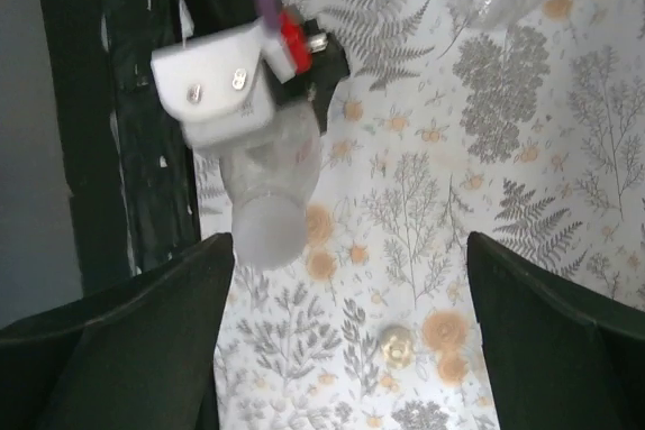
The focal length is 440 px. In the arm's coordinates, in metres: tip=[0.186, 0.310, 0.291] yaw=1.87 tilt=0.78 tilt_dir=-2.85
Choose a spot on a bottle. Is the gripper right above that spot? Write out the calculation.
Bottle: at (269, 166)
Where the gripper would land: (349, 180)
Gap right in the picture ≈ -0.038 m
Gap up in the picture ≈ 0.022 m
Picture right, in the arm's axes = (cos(yaw), sin(yaw)) = (cos(1.87), sin(1.87)) = (-0.295, 0.956)
Picture up, in the arm's axes = (-sin(yaw), cos(yaw)) = (-0.956, -0.295)
Move = gap right × picture right + gap up × picture up = -0.038 × (-0.295, 0.956) + 0.022 × (-0.956, -0.295) = (-0.010, -0.043) m
New position = tip + move = (0.186, 0.310) + (-0.010, -0.043) = (0.176, 0.267) m
Distance to move = √((-0.010)² + (-0.043)²) = 0.044 m
Lined up (within 0.02 m)? 0.044 ≥ 0.02, so no
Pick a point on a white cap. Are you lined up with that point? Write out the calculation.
White cap: at (269, 230)
Where the gripper would land: (349, 180)
Gap right in the picture ≈ -0.034 m
Gap up in the picture ≈ -0.003 m
Picture right, in the arm's axes = (cos(yaw), sin(yaw)) = (cos(1.87), sin(1.87)) = (-0.295, 0.956)
Picture up, in the arm's axes = (-sin(yaw), cos(yaw)) = (-0.956, -0.295)
Move = gap right × picture right + gap up × picture up = -0.034 × (-0.295, 0.956) + (-0.003) × (-0.956, -0.295) = (0.013, -0.032) m
New position = tip + move = (0.186, 0.310) + (0.013, -0.032) = (0.199, 0.278) m
Distance to move = √(0.013² + (-0.032)²) = 0.035 m
Lined up (within 0.02 m)? 0.035 ≥ 0.02, so no
